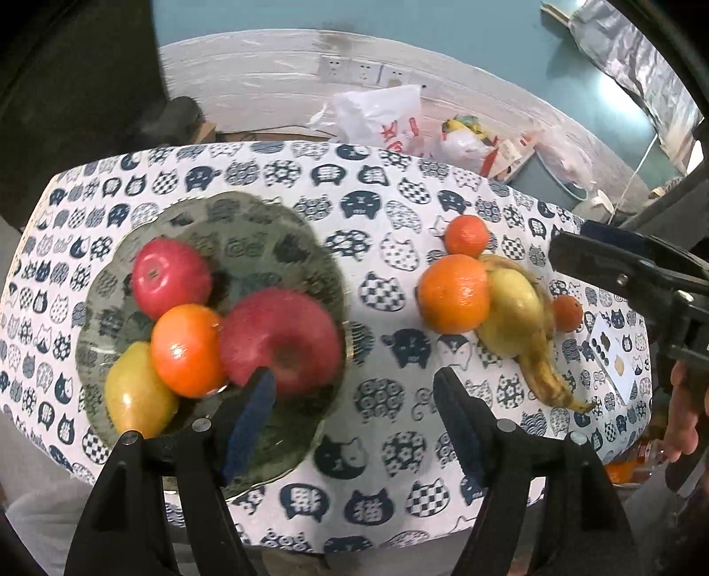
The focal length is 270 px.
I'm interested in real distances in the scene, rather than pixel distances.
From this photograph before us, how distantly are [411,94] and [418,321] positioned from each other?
0.681 metres

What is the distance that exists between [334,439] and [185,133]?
2.719 feet

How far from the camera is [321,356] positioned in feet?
0.464

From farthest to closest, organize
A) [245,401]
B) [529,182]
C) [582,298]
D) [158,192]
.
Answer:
[529,182]
[582,298]
[158,192]
[245,401]

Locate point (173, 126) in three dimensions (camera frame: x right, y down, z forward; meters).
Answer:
(-0.491, -0.475, 0.511)

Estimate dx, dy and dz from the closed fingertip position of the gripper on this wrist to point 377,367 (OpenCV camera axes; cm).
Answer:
(1.9, 1.7, 7.2)

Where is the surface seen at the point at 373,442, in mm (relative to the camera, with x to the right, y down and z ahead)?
(15, 106, 181)

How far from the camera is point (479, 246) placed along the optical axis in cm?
24.4

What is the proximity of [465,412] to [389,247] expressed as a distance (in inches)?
7.35

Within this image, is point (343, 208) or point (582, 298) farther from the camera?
point (582, 298)

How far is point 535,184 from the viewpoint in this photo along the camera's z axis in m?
0.647

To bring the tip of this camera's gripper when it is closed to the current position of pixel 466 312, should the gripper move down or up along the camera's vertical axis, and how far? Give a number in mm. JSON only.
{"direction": "up", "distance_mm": 25}

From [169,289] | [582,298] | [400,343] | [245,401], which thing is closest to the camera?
[245,401]

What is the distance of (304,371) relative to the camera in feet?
0.452

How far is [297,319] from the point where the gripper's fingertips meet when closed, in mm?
40

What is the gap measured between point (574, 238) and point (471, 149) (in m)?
0.595

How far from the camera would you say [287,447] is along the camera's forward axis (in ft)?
0.453

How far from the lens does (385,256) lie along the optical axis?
9.44 inches

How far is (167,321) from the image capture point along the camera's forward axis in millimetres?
151

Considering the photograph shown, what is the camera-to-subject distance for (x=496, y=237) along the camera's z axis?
0.301 metres

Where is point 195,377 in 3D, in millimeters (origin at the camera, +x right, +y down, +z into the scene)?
(-100, 50, 148)

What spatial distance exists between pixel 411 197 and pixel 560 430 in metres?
0.321

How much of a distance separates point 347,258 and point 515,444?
19.6 cm

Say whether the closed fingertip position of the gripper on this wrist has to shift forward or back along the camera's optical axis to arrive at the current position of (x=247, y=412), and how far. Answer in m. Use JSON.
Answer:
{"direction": "back", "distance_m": 0.048}

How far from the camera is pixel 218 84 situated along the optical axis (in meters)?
0.550

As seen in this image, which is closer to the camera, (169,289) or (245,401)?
(245,401)
